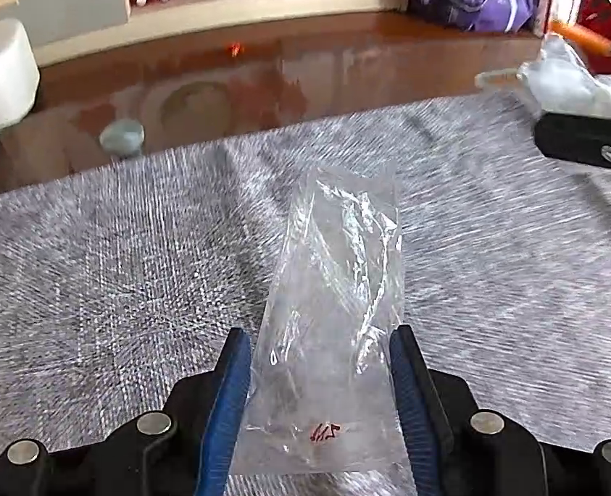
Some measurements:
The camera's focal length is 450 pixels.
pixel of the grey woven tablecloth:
(x=32, y=268)
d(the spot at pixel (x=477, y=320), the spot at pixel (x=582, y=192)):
184 mm
